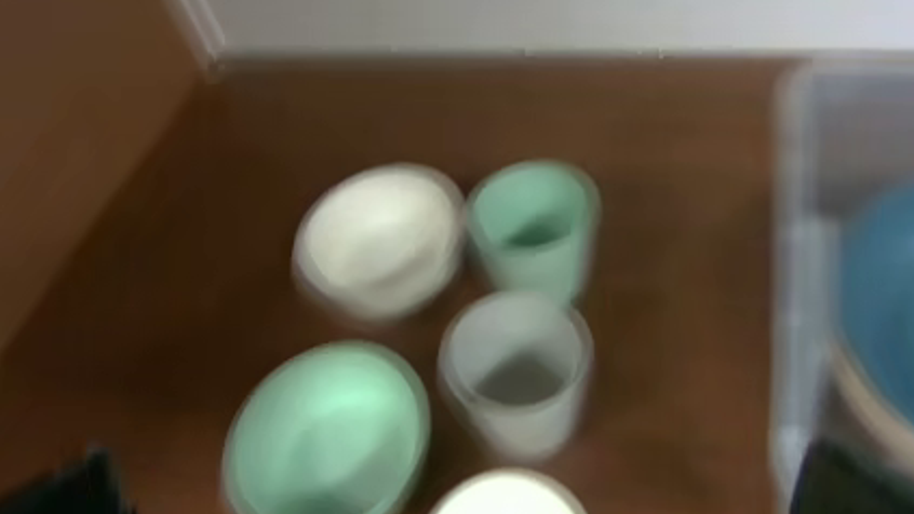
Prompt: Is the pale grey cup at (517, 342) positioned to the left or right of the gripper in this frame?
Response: Right, I think.

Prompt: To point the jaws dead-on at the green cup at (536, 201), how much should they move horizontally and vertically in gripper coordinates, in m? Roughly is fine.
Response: To center the green cup at (536, 201) on the tool axis, the gripper moves 0.05 meters to the right and 0.12 meters down.

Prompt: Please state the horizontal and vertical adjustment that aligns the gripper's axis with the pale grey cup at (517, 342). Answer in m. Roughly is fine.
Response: It's 0.03 meters to the right and 0.17 meters down.

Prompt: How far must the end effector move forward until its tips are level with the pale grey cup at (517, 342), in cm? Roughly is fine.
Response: Close to 28 centimeters.

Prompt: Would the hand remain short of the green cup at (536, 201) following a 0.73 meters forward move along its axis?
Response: No.

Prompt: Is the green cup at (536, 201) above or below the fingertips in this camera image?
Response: In the camera image, the green cup at (536, 201) is above the fingertips.

